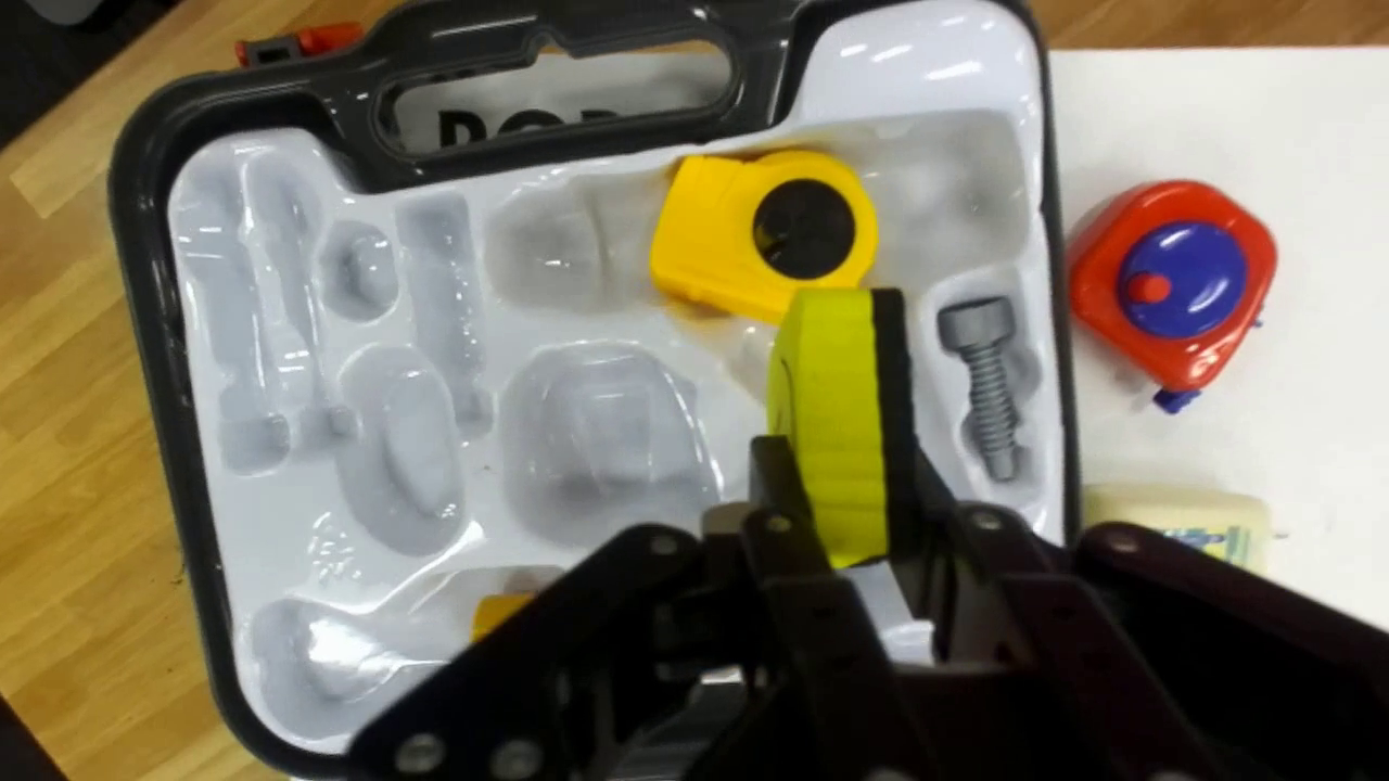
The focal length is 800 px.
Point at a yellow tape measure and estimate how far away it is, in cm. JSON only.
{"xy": [716, 232], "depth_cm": 22.9}
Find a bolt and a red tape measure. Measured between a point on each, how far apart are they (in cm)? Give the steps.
Bolt: pixel (989, 379), depth ≈ 22.7 cm
Red tape measure: pixel (1214, 251), depth ≈ 23.9 cm
Offset across the image ≈ 8.2 cm
Depth offset = 23.9 − 22.7 = 1.2 cm
Total distance = √(offset across the image² + depth offset²) = √(8.2² + 1.2²) = 8.3 cm
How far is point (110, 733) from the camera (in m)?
0.44
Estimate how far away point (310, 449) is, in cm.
24.6
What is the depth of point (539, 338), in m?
0.24
